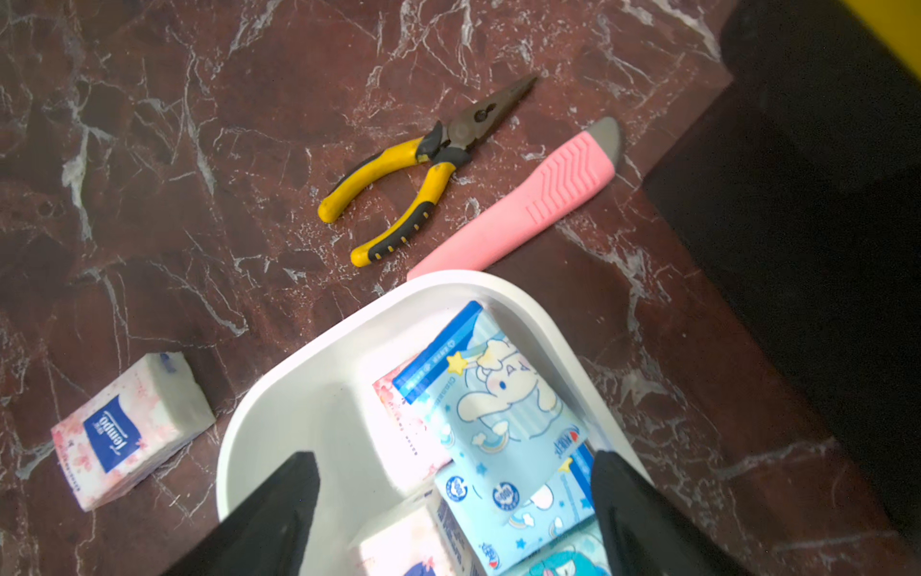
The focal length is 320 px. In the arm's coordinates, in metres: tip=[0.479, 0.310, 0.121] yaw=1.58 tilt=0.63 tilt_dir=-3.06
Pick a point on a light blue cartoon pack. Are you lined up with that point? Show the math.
Light blue cartoon pack: pixel (471, 385)
Going straight down, the gripper lands at: (460, 430)
Offset right in the picture: about 0.005 m
Offset up in the picture: about 0.017 m
Picture right, in the arm's axes = (cos(yaw), sin(yaw)) = (cos(1.58), sin(1.58)) = (-0.009, 1.000)
Picture up, in the arm's axes = (-sin(yaw), cos(yaw)) = (-1.000, -0.009)
Move = offset right * picture right + offset up * picture up = 0.005 * (-0.009, 1.000) + 0.017 * (-1.000, -0.009) = (-0.017, 0.005) m
Target = tip + move = (0.479, 0.310) + (-0.017, 0.005) = (0.462, 0.315) m
Distance to move = sqrt((-0.017)^2 + 0.005^2) = 0.018 m
Lined up (within 0.02 m)? 0.018 < 0.02, so yes
